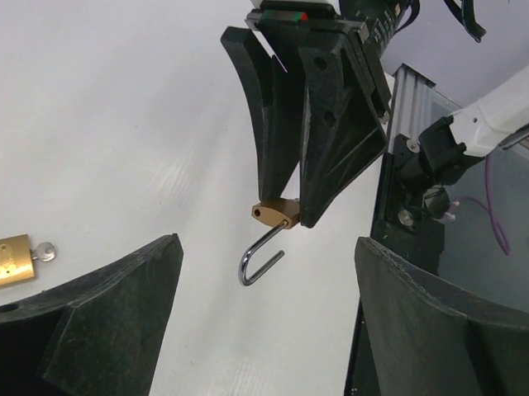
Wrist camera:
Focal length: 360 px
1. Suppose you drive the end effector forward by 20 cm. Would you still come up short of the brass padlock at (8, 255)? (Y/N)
N
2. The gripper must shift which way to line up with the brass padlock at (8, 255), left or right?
left
